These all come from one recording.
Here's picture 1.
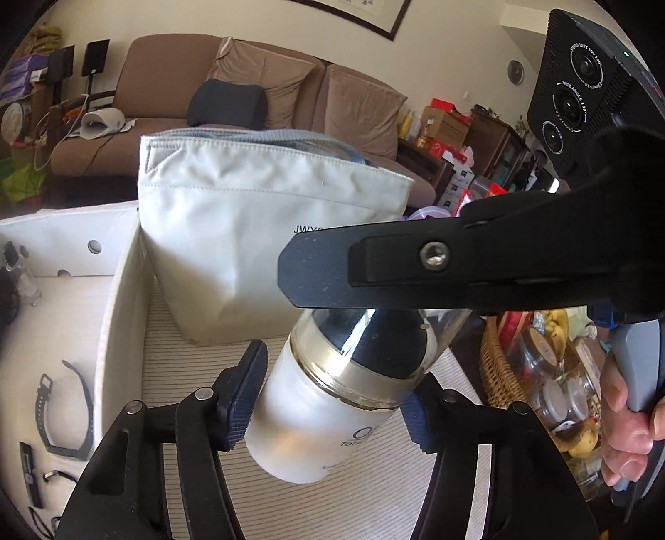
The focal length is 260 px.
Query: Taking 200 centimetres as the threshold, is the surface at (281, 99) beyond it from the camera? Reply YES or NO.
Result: NO.
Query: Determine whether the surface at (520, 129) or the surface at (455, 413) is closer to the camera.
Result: The surface at (455, 413).
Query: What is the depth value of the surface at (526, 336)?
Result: 31.0 centimetres.
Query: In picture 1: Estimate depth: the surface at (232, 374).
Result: 8.7 centimetres.
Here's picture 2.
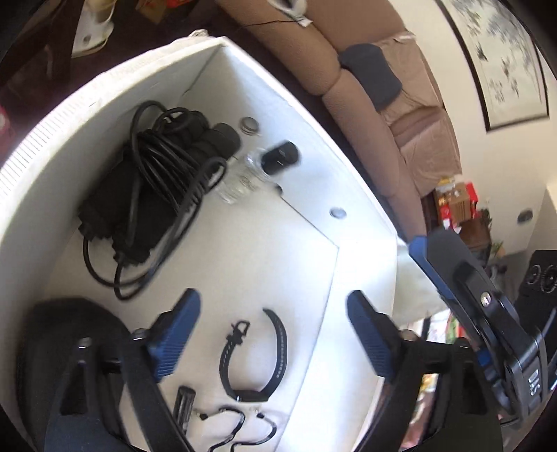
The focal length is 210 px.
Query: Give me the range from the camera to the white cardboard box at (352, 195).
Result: 21.9 centimetres.
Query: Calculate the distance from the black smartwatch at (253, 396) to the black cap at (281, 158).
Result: 21.9 centimetres.
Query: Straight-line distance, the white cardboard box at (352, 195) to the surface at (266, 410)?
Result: 26.3 centimetres.
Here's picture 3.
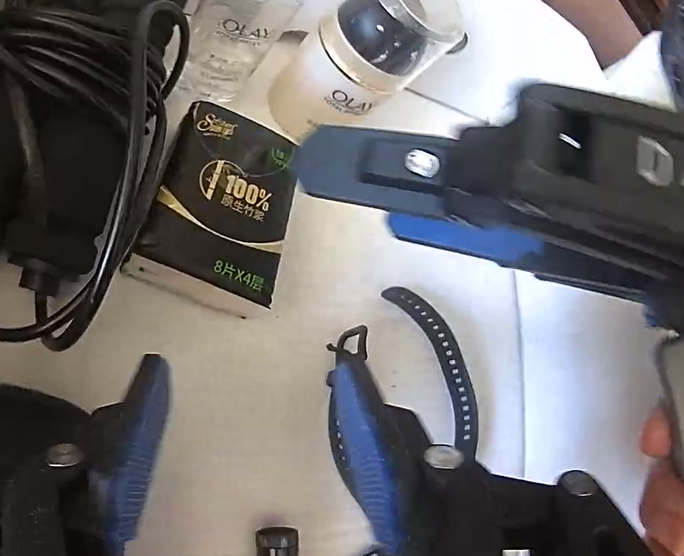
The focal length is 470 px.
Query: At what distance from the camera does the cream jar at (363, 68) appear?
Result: 17.6 centimetres.
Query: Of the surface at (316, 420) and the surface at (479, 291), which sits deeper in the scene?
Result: The surface at (479, 291).
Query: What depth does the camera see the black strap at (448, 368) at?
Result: 22.4 centimetres.
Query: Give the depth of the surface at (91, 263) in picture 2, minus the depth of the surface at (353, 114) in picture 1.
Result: -117.5 centimetres.
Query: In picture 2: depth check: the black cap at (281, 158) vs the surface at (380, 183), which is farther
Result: The surface at (380, 183).
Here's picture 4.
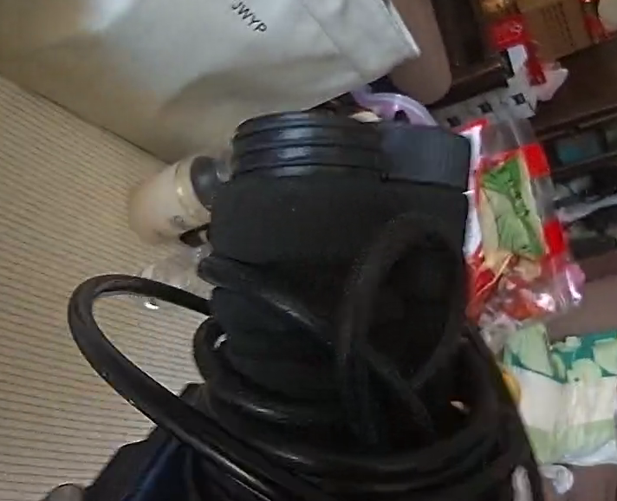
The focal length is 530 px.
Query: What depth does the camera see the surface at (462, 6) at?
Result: 159.0 centimetres.
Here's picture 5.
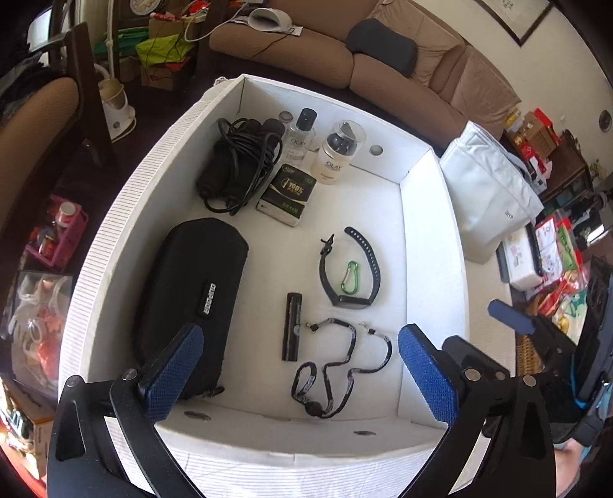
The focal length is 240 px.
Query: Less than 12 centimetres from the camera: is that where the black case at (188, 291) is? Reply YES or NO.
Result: NO.
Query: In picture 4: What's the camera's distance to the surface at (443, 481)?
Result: 9.4 centimetres.
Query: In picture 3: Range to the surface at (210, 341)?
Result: 17.3 centimetres.
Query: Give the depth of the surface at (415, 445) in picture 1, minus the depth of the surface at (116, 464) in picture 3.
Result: 16.5 centimetres.
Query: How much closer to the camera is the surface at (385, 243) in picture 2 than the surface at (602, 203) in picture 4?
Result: 259.4 centimetres.
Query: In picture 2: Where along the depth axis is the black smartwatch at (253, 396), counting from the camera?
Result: 16.8 centimetres.
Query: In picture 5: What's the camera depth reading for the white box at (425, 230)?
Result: 29.2 centimetres.
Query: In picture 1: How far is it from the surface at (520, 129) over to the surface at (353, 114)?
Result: 215.0 centimetres.
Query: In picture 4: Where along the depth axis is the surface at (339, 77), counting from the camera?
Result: 39.9 centimetres.
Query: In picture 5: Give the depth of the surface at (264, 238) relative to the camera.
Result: 27.4 centimetres.
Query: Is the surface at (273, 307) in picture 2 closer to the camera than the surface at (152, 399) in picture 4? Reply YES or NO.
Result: NO.
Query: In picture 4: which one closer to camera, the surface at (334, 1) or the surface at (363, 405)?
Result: The surface at (363, 405).
